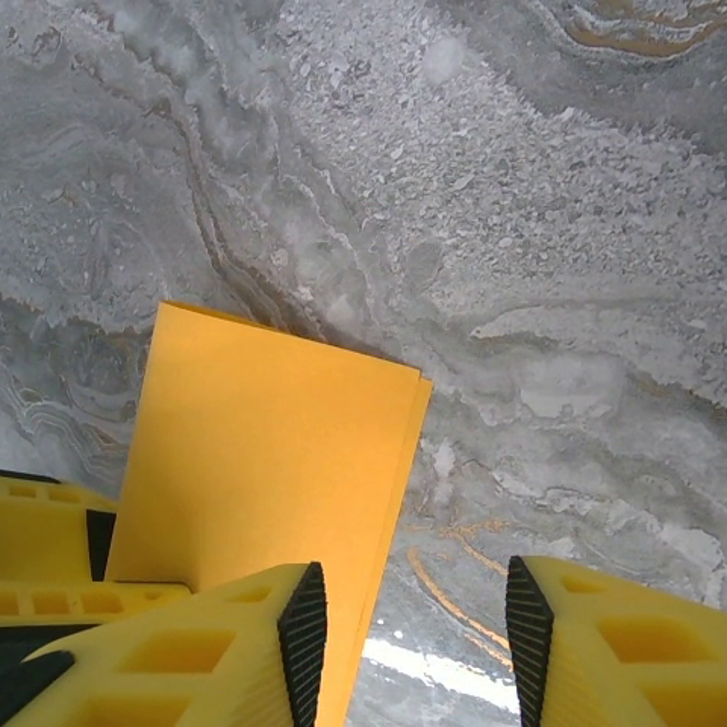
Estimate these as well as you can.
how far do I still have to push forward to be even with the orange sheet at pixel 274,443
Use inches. 3.0 inches
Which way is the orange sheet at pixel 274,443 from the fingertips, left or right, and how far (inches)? 1.6 inches left
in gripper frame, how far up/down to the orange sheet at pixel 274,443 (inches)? 0.9 inches down
